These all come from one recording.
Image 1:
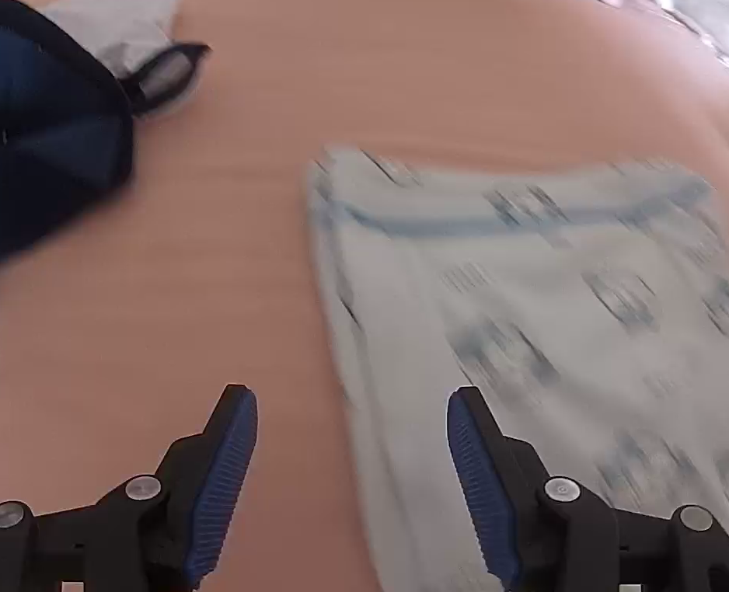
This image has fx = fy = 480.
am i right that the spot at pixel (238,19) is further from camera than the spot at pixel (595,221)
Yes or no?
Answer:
yes
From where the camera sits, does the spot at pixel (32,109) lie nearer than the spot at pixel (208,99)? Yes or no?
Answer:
yes
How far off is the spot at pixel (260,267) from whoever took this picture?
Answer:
Somewhere near 20.1 centimeters.
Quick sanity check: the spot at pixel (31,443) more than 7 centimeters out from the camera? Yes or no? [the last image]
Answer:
yes
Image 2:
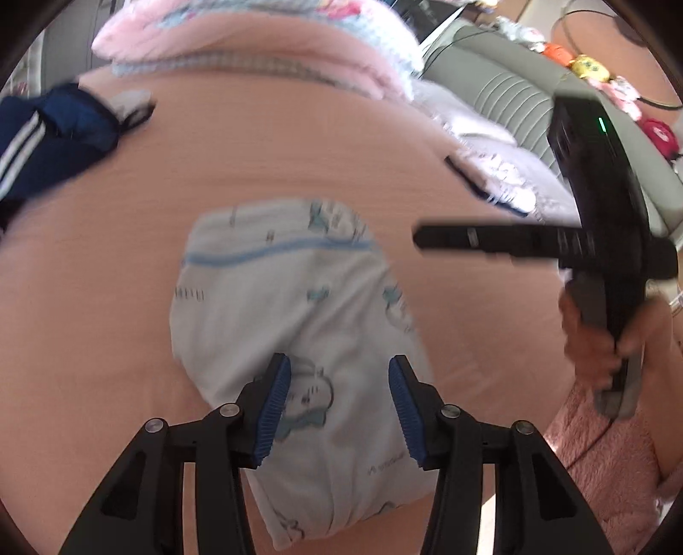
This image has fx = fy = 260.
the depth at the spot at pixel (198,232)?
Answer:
Looks like 12.2 centimeters.
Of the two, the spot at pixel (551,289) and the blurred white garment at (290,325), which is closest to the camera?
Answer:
Should be the blurred white garment at (290,325).
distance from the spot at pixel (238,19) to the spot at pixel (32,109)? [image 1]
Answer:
They're about 19.5 centimeters apart.
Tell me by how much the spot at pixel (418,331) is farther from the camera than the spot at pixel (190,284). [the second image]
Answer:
Something like 6.7 centimeters.
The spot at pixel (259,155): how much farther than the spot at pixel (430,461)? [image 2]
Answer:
18.4 centimeters farther.
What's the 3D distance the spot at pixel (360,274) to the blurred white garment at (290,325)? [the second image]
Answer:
Roughly 4.4 centimeters in a straight line.
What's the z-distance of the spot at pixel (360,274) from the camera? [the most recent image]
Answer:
Around 13.0 centimeters.
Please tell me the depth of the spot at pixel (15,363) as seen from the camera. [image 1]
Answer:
It's roughly 15.5 centimeters from the lens.
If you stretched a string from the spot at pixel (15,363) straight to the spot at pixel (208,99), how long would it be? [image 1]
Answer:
About 18.5 centimeters apart.
